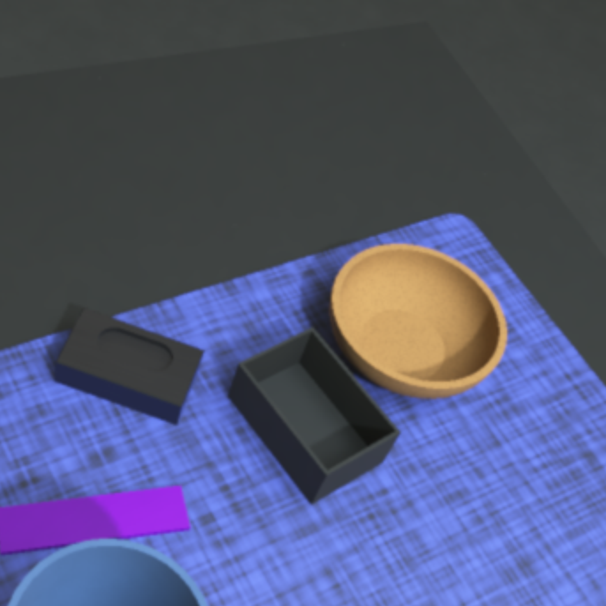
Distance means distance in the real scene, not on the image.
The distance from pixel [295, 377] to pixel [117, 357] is 10.4 cm.
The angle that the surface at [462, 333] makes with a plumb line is 52°.
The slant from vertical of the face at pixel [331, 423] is 90°.
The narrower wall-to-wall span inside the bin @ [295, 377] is 4.8 cm.
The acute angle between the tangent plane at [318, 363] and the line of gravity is 0°.
